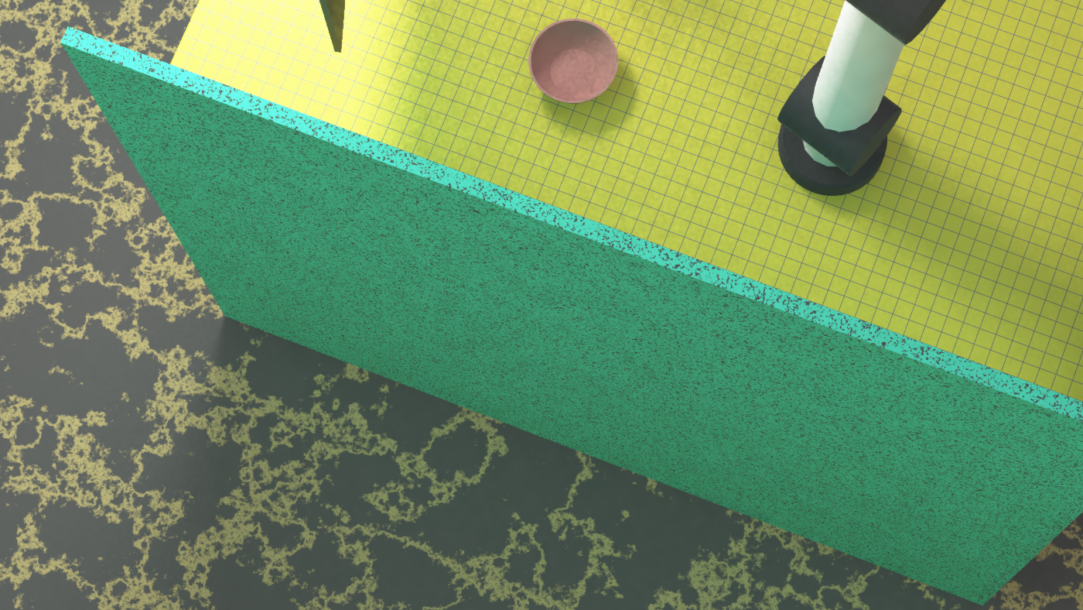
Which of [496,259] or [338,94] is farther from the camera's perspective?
[338,94]

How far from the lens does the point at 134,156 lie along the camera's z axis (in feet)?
10.002

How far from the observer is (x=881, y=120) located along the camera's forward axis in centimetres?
283.4

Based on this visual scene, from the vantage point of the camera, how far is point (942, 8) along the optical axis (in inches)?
119.73

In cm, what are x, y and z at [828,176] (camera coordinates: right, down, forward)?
(34.6, -15.6, 295.3)

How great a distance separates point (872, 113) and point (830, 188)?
0.532 feet

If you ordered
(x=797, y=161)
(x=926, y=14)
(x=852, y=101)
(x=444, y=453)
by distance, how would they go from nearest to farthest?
1. (x=926, y=14)
2. (x=852, y=101)
3. (x=797, y=161)
4. (x=444, y=453)

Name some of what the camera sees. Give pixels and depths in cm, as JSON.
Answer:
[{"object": "bowl", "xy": [573, 60], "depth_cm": 303.2}]

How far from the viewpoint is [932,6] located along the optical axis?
8.316 ft

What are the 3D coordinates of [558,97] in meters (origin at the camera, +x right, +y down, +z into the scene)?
(0.021, -0.255, 3.004)

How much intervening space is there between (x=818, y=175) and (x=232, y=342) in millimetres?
1203

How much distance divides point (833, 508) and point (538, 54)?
0.835 m

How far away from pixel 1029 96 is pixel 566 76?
1.870ft

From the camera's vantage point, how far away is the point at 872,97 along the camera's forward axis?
9.058 ft

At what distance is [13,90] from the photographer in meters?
3.928

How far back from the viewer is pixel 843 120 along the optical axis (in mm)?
2811

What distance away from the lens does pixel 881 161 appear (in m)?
2.959

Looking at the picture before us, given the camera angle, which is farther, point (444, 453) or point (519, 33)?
point (444, 453)
